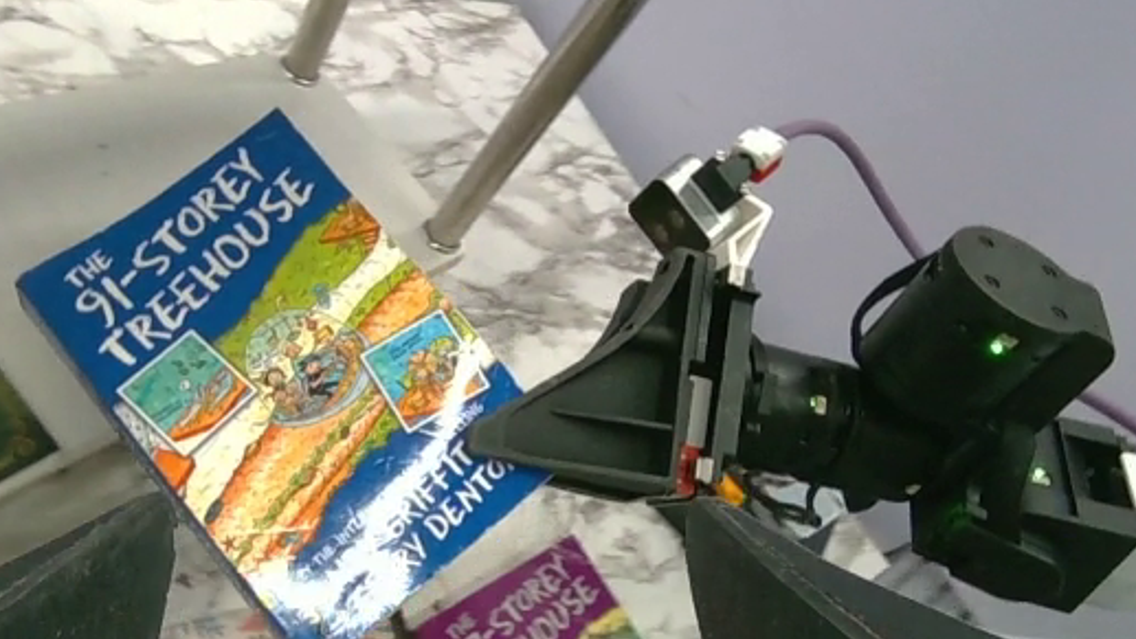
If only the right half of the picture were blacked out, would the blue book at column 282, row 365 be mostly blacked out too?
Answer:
no
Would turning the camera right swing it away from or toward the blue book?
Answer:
away from
